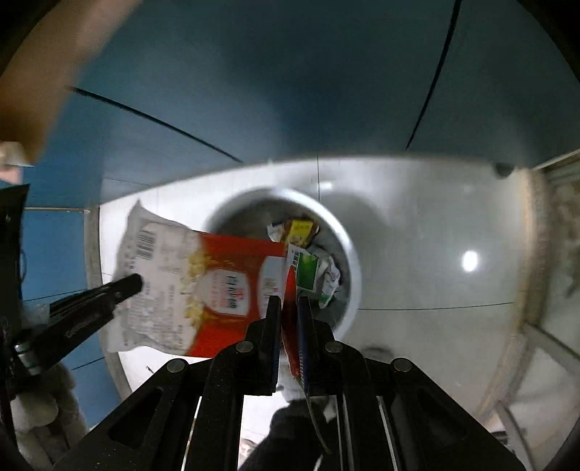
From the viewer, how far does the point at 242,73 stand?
175mm

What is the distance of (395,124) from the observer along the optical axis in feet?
0.971

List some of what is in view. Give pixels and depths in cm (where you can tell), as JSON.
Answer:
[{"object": "green-and-white carton", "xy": [308, 272]}, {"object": "bin", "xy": [353, 268], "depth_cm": 25.3}, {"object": "yellow carton", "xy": [301, 230], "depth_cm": 37.9}]

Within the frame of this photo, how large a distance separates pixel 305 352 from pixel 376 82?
0.874 feet

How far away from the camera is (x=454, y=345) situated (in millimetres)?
423

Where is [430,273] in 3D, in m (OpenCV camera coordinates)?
(0.327, 0.060, 0.444)

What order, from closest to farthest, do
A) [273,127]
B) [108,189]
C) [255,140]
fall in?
[273,127]
[255,140]
[108,189]

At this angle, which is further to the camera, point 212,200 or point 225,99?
point 212,200

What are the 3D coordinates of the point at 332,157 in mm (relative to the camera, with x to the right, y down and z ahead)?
(100, -212, 489)

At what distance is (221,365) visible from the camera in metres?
0.065

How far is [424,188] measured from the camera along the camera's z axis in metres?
0.436

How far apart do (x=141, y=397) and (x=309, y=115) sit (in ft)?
1.140

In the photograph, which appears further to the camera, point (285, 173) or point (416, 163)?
point (285, 173)

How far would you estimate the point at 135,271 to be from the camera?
0.502ft

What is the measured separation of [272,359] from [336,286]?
0.297 metres

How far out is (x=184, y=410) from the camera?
0.169 feet

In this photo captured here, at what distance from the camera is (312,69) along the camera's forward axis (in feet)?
0.575

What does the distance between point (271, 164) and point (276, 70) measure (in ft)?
1.220
